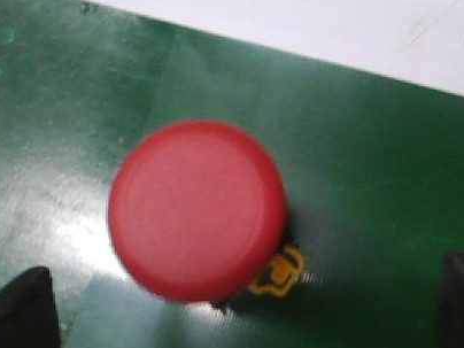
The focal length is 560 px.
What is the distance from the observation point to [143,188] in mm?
114

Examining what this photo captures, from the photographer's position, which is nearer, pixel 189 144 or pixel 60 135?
pixel 189 144

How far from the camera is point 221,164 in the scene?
113 millimetres

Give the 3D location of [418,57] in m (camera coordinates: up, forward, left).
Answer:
(0.056, 0.271, -0.090)

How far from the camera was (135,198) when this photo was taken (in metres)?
0.113

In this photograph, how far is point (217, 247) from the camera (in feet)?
0.356

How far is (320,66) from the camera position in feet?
0.654

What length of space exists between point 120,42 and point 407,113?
106 millimetres

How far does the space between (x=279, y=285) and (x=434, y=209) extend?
0.057 metres

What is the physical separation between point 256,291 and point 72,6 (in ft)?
0.411

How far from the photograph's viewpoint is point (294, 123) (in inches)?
7.71

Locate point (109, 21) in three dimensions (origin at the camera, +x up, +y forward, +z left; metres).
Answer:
(0.057, 0.210, 0.046)

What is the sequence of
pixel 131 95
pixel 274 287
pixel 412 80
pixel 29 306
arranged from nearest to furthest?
1. pixel 29 306
2. pixel 274 287
3. pixel 131 95
4. pixel 412 80

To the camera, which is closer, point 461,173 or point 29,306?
point 29,306

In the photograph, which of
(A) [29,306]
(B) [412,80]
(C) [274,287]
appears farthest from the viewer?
(B) [412,80]

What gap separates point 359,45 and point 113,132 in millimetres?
138

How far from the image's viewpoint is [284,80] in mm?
200

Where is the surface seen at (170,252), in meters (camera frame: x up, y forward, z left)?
(-0.015, 0.109, 0.012)

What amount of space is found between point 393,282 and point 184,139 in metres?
0.100

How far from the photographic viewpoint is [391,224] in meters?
0.186

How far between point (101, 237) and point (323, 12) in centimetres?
16.2

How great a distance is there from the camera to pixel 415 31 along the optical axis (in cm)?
27.4

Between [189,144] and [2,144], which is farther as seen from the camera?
[2,144]
